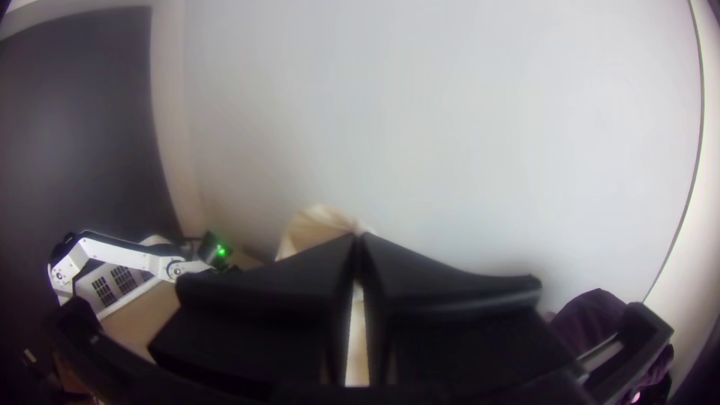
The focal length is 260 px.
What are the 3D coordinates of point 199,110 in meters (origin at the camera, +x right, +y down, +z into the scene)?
(-0.655, -0.250, 0.883)

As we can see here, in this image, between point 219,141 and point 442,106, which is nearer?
point 442,106

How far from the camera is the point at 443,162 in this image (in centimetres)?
53.9

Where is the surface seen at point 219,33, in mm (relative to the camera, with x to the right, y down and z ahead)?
(-503, -493, 719)

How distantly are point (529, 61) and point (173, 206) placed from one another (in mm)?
1967

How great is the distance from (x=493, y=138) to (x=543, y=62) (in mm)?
196

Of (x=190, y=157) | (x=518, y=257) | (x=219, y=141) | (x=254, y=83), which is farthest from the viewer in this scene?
(x=190, y=157)

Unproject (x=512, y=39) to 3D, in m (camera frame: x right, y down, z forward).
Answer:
(0.296, -0.259, 0.390)

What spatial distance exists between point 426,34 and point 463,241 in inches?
18.86

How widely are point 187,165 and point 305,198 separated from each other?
29.77 inches

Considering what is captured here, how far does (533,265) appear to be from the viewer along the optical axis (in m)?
0.507

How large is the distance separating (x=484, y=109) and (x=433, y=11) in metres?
0.226

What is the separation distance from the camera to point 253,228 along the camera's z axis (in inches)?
36.14

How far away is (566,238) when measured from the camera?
17.74 inches

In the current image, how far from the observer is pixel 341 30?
53.6cm

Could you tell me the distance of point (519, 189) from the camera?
0.481 meters

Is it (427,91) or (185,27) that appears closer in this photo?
(427,91)

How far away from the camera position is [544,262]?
492mm

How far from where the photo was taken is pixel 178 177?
1163mm

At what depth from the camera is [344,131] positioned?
2.024 ft

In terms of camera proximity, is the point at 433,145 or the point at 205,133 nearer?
the point at 433,145

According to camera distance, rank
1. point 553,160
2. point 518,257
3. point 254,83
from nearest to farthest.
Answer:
point 553,160, point 518,257, point 254,83

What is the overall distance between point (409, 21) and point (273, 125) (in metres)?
0.469
